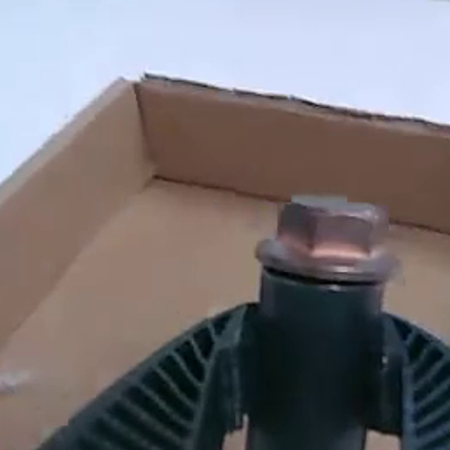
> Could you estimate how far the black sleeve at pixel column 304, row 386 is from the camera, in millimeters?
Depth: 117 millimeters.
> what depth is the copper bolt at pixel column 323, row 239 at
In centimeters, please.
The depth is 11.6 centimeters.
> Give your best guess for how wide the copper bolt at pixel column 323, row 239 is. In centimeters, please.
Somewhere near 1.7 centimeters.
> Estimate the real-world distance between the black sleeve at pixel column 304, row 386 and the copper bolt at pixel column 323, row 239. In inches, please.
It's about 0.9 inches.
